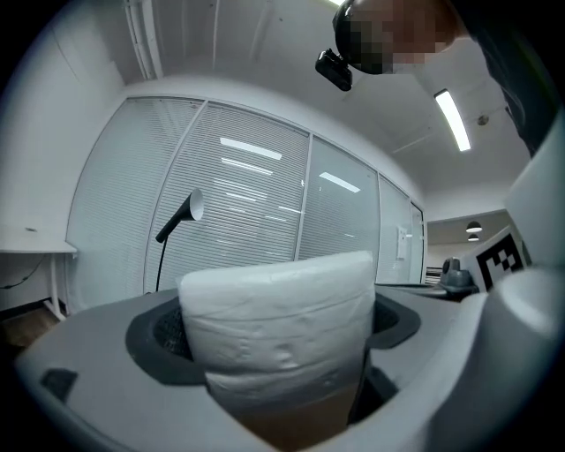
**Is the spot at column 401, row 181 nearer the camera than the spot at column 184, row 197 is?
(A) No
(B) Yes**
A

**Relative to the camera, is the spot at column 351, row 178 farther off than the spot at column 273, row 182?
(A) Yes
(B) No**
A

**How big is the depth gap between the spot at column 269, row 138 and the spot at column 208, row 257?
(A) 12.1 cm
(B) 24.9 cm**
B

